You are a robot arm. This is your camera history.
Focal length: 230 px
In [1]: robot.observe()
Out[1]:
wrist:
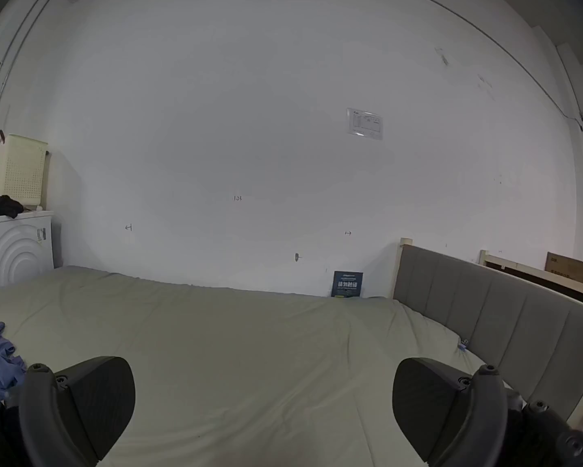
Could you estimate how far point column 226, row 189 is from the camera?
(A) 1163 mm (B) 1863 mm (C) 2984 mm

(A)

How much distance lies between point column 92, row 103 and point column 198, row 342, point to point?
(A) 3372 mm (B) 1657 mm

(B)

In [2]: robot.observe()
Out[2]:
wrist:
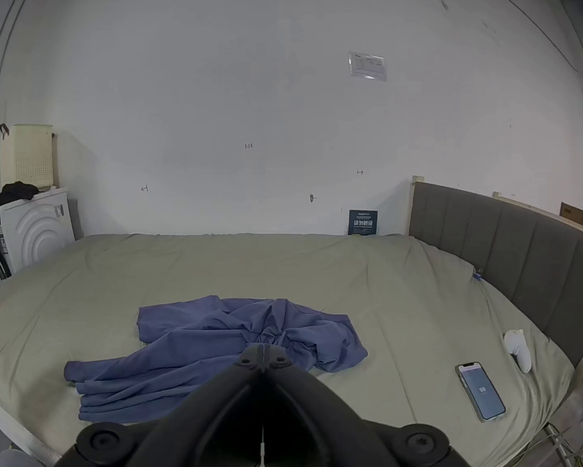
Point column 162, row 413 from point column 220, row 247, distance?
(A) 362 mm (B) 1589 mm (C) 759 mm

(C)

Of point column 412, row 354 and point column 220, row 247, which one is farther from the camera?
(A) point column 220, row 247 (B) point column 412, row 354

(A)

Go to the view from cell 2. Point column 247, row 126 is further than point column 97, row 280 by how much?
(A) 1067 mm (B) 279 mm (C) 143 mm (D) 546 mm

(D)

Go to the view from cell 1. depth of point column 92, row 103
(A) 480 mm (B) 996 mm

(B)

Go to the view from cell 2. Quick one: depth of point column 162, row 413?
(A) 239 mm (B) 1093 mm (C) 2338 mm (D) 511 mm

(A)

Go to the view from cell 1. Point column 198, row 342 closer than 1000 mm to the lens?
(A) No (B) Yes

(B)

